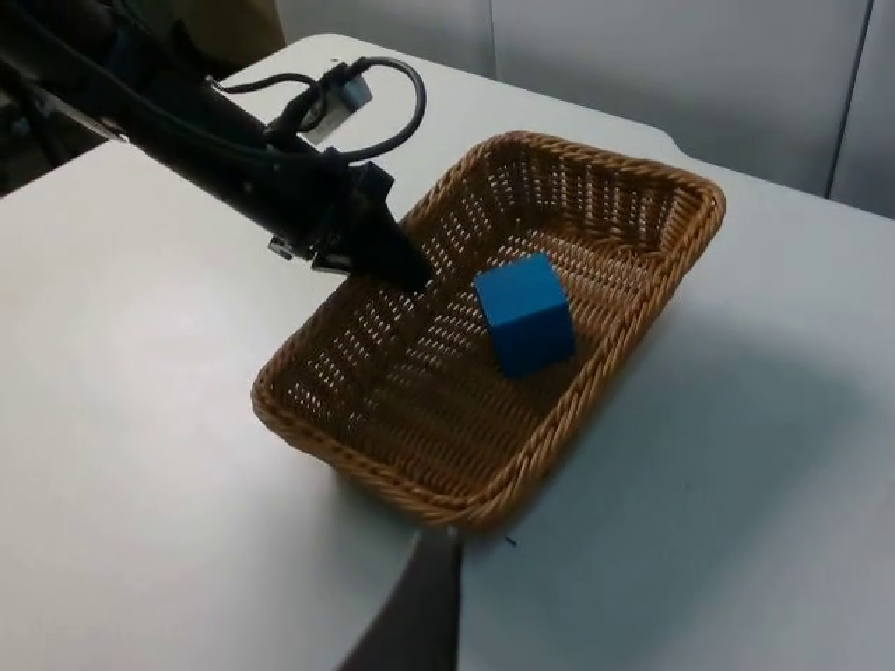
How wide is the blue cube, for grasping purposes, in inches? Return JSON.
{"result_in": 2}
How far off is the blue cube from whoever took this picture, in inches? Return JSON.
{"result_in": 21}
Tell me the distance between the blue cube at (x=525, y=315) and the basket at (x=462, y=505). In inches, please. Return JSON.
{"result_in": 6}
